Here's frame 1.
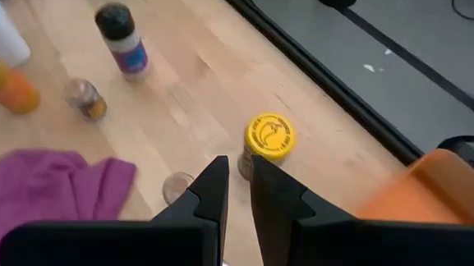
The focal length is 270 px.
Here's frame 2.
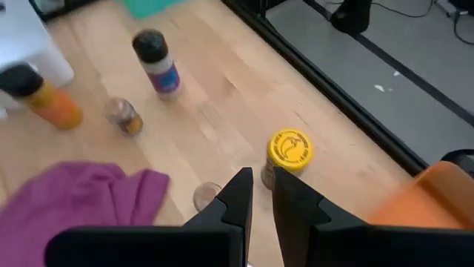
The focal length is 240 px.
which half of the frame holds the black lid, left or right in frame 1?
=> left
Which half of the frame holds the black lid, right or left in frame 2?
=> left
